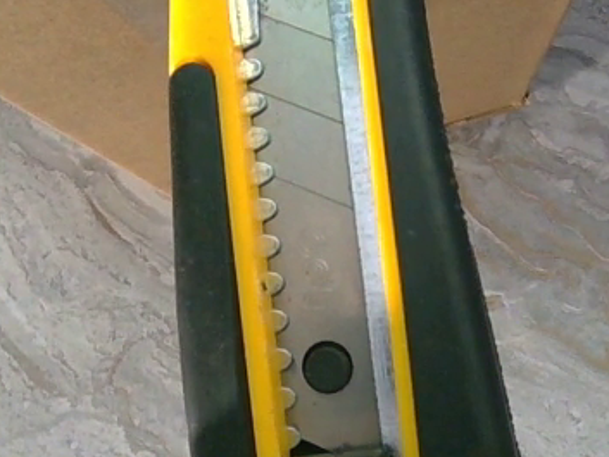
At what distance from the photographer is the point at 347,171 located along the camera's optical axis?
0.249 ft

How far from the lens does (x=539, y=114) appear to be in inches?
9.63

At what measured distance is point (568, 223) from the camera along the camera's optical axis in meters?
0.237

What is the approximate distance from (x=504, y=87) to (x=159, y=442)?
0.565ft

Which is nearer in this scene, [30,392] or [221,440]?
[221,440]

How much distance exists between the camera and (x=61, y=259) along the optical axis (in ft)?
0.841

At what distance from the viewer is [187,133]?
0.078 meters

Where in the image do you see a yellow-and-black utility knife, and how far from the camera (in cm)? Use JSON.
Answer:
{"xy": [330, 373], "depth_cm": 7.2}

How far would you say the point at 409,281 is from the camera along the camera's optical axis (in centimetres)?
6.8

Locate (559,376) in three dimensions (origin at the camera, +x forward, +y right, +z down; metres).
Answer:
(0.228, 0.090, 0.052)

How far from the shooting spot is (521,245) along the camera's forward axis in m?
0.237

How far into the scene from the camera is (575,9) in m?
0.250

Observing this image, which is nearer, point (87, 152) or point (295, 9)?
point (295, 9)

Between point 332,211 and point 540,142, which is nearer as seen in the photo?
point 332,211

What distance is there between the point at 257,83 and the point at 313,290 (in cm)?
2.5

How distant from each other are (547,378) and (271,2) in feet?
0.624

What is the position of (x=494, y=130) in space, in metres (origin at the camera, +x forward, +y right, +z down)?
(0.246, 0.070, -0.036)

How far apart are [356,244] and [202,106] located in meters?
0.023
